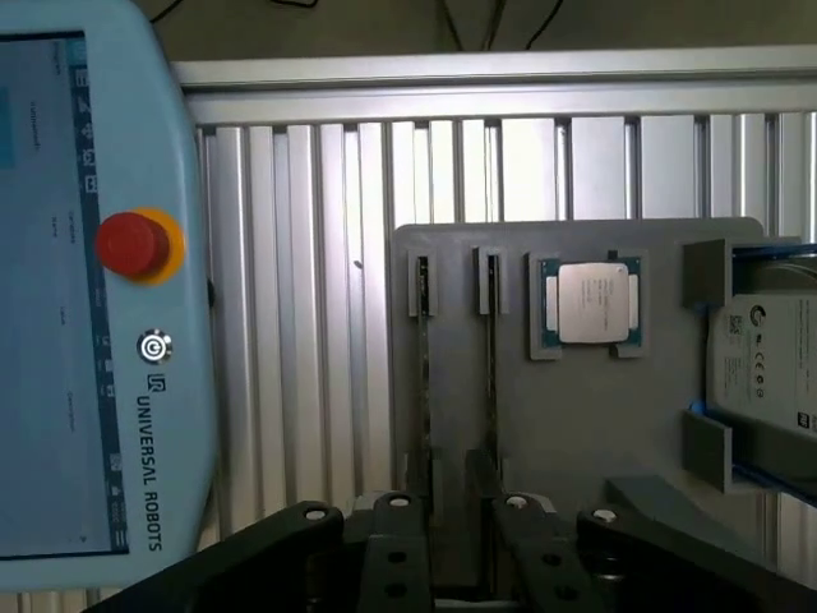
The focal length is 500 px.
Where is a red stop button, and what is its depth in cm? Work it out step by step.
Location: (132, 243)
Endpoints: (132, 212), (132, 276)
Size in the image = 276 − 212 = 64 px
True size ≈ 2.8 cm
Distance = focal length × true size / size in the image = 500 × 2.8 / 64 = 21.9 cm
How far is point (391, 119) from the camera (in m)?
0.281
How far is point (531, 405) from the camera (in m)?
0.278
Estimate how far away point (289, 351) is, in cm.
28.5
